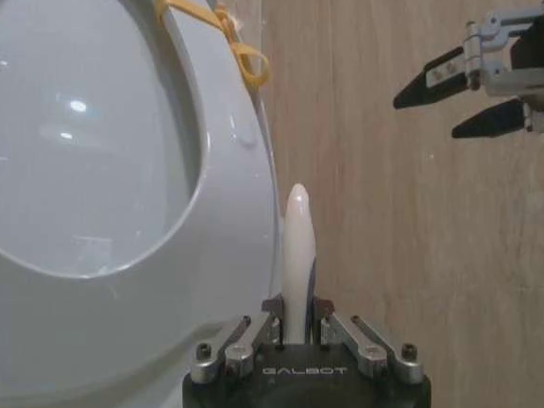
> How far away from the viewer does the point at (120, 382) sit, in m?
0.260 m.
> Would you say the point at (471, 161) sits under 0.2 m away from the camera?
No.
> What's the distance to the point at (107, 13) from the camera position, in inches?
14.1 in.
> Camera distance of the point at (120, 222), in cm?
31.4 cm.
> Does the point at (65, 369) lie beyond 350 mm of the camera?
No.
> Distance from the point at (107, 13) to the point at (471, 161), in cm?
51.5 cm.
